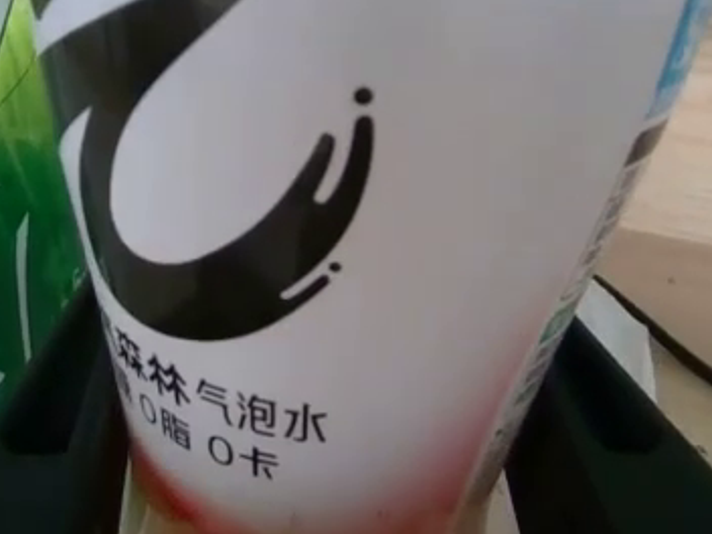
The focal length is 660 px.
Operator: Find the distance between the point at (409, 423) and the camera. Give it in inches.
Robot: 2.7
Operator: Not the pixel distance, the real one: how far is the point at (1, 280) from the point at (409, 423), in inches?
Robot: 2.9
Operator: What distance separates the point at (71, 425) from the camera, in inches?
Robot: 3.2
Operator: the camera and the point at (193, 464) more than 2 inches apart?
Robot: yes
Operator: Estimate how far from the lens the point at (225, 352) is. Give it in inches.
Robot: 2.5
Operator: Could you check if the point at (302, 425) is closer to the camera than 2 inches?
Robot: no
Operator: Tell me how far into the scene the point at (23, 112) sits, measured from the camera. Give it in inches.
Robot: 3.8
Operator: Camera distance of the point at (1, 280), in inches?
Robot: 4.0
